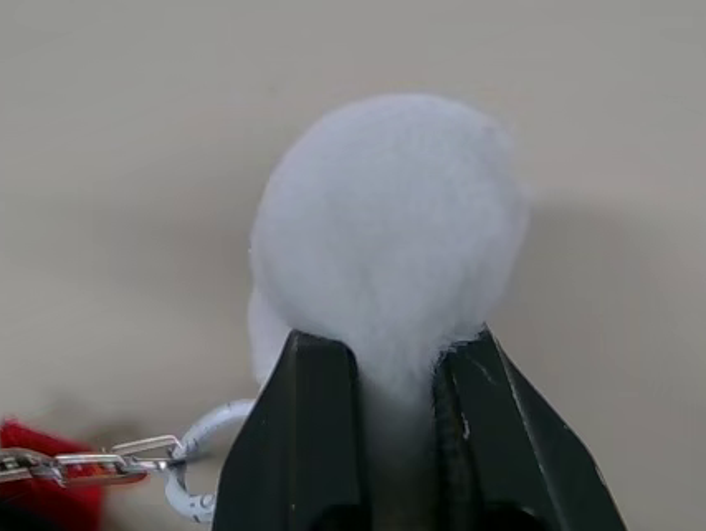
Query: How far is the white fluffy ball seen at 389,225 from me, looking through this camera, in cm?
Result: 8
Query: From the viewpoint of this shot, is the point at 415,151 under 4 centimetres away?
Result: no
Query: Could you estimate how far the point at 344,444 is from the camera, in cm?
Result: 6
Query: How far off is the point at 344,444 from the point at 450,191, in cm?
Result: 3
